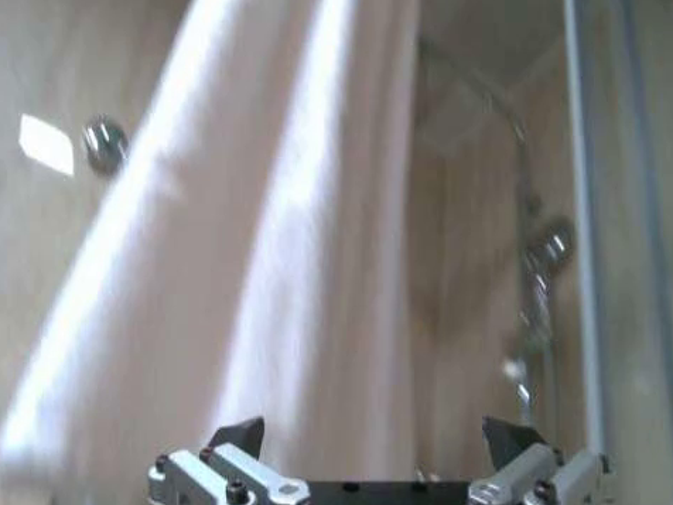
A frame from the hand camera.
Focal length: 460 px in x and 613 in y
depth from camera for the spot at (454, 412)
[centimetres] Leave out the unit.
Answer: 123
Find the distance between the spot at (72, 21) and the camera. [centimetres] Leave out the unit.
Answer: 114
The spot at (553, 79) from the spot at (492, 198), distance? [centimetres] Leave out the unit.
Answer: 29
